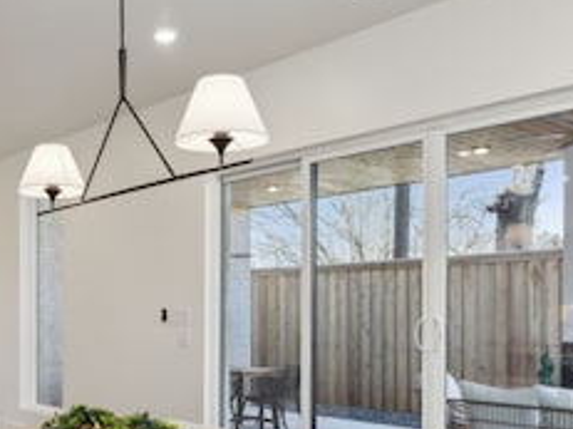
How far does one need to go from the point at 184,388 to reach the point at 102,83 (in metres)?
2.16

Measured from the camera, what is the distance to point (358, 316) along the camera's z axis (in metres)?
4.50

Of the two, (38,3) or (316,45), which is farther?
(316,45)

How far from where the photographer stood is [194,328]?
522cm

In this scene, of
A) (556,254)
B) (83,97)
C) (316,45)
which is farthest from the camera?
(83,97)

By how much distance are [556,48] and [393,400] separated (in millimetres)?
1919

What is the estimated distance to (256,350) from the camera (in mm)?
5035

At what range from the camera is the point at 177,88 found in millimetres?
5334

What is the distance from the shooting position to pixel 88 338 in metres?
6.13

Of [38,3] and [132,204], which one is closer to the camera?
[38,3]

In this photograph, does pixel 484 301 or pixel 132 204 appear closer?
pixel 484 301

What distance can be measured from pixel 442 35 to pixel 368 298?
4.64 feet

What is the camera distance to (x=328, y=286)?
466 centimetres

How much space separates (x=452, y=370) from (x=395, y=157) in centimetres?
120

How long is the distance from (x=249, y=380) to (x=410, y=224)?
5.05 ft

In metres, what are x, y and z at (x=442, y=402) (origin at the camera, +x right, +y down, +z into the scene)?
(0.79, 0.99, 4.09)

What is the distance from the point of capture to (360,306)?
14.8ft

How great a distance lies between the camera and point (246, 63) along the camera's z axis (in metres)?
4.88

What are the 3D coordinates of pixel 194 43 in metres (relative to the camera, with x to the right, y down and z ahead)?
(-0.55, -0.96, 4.54)

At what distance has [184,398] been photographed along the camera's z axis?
206 inches

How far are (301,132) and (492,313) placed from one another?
1.51 metres

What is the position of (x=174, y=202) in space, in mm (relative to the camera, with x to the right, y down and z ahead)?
(-811, -81, 5501)

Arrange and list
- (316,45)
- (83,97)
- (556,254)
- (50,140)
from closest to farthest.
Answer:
(556,254) → (316,45) → (83,97) → (50,140)
